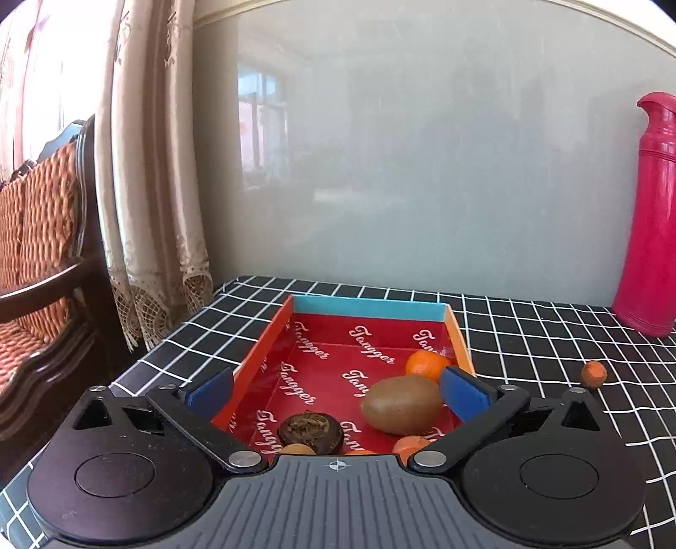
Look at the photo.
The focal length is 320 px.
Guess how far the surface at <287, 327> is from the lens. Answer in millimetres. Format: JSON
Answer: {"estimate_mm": 321}
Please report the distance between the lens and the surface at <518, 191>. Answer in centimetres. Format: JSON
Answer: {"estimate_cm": 41.8}
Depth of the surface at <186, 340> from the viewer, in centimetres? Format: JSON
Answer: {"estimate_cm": 35.3}
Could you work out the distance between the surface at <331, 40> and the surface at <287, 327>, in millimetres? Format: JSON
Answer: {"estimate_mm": 463}
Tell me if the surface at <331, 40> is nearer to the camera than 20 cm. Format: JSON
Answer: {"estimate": false}
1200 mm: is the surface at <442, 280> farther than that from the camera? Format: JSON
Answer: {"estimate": false}
